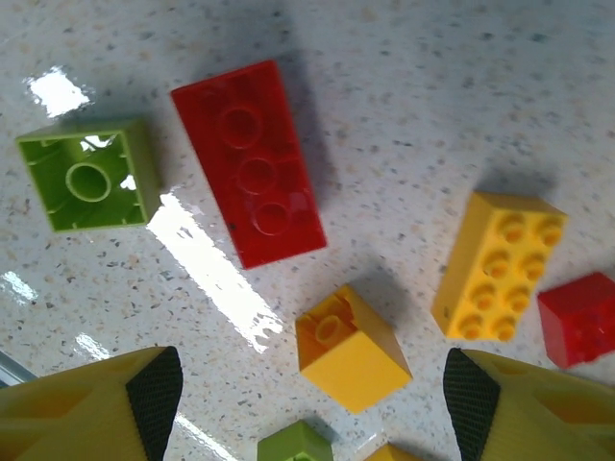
the yellow brick located at (509, 232) len ... 2.5 inches.
depth of the yellow brick located at (509, 232) ... 5.6 inches.
